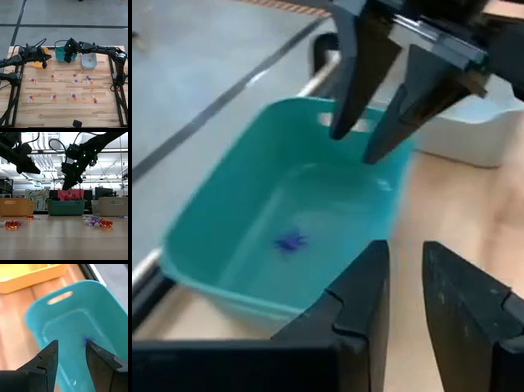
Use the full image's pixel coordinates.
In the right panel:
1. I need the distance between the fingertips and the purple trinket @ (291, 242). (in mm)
~256 mm
